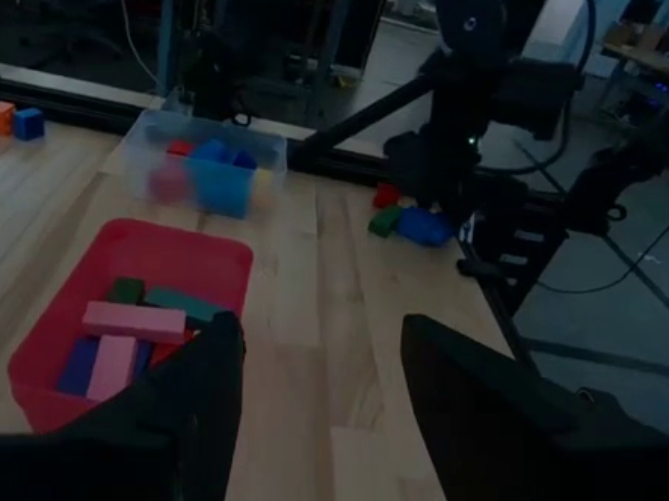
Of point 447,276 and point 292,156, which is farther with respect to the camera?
point 292,156

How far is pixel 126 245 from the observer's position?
40.7cm

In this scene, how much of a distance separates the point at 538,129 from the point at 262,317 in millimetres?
337

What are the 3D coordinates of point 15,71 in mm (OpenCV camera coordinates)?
(-527, -297, 756)

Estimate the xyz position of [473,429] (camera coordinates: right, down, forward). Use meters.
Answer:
(0.021, 0.028, 0.078)

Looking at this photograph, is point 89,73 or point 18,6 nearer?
point 89,73

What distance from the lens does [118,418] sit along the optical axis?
5.8cm

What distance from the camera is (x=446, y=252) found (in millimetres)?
642

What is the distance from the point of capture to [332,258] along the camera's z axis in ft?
1.830

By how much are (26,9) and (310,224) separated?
397.5 centimetres

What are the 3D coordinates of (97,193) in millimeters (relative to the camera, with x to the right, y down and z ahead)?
(-272, -65, 535)

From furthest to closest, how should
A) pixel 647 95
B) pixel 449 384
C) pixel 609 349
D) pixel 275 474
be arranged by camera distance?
pixel 647 95
pixel 609 349
pixel 275 474
pixel 449 384

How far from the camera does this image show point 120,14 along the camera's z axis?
10.511ft

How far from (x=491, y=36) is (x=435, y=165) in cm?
14.6

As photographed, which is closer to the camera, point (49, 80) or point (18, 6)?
point (49, 80)

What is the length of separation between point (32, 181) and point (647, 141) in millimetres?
841

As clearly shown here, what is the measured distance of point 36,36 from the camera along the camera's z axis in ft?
10.768

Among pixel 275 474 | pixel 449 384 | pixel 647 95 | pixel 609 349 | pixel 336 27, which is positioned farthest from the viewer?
pixel 647 95

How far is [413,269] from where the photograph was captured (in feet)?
1.922

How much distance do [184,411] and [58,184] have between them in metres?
0.564

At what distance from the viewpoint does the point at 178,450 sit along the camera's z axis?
0.057 m

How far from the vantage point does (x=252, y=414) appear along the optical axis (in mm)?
359

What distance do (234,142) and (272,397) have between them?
1.243ft
